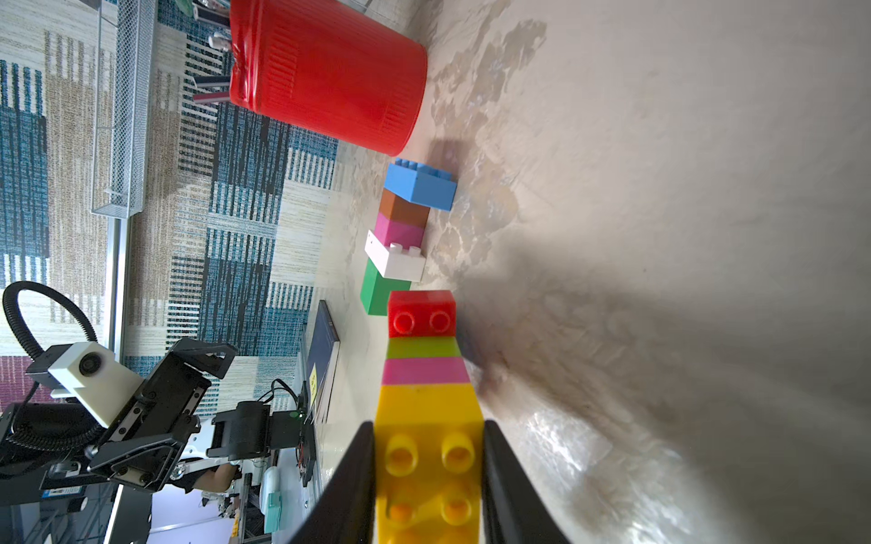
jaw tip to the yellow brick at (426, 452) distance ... 14 millimetres
